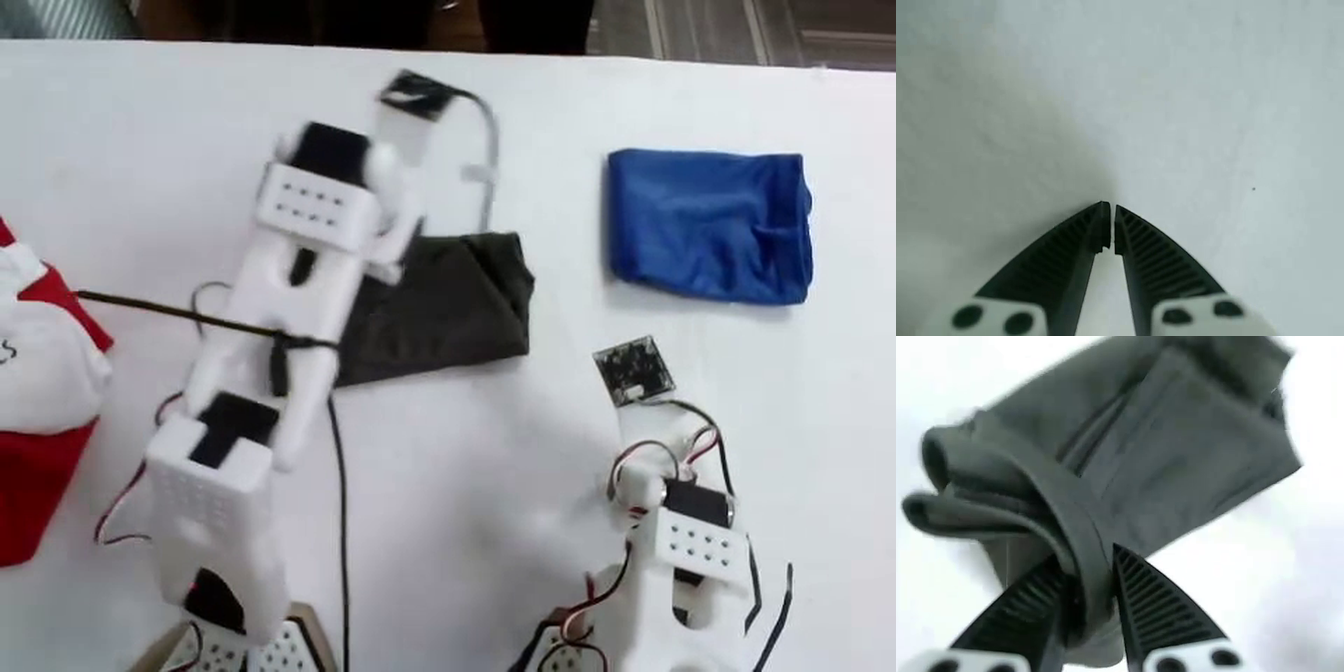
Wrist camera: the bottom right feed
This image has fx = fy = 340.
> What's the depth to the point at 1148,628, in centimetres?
8.6 cm.
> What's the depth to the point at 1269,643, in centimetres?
24.4 cm.
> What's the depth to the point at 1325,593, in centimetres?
23.6 cm.
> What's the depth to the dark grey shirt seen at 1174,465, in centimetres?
21.2 cm.
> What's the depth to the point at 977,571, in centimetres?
23.1 cm.
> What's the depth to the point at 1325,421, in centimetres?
21.2 cm.
